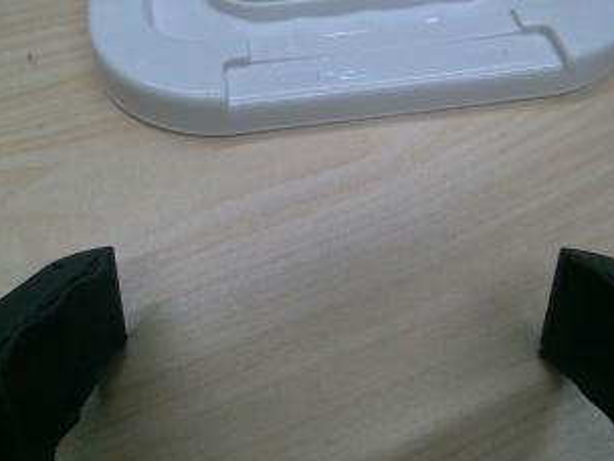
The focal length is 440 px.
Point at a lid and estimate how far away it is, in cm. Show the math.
Pixel: (350, 61)
Opposite edges: (99, 67), (612, 67)
Size in the image = 612 - 99 = 513 px
True size ≈ 14.6 cm
Distance from the camera = focal length × true size / size in the image = 440 × 14.6 / 513 = 12.5 cm
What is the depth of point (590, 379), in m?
0.076
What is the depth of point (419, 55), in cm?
12.1
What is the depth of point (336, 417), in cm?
9.0
